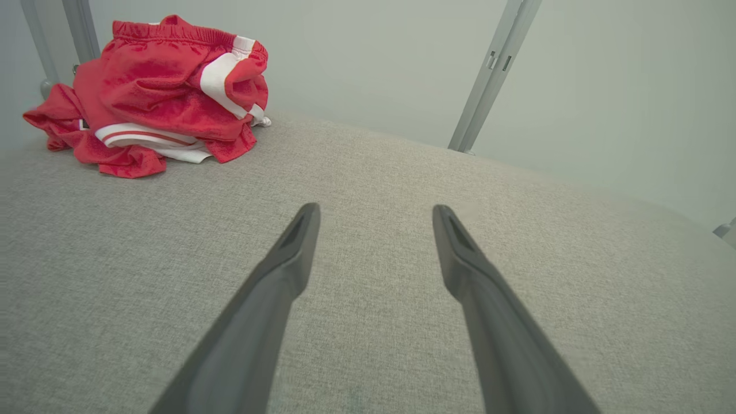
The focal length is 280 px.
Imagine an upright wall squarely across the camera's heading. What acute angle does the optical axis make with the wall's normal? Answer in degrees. About 42 degrees
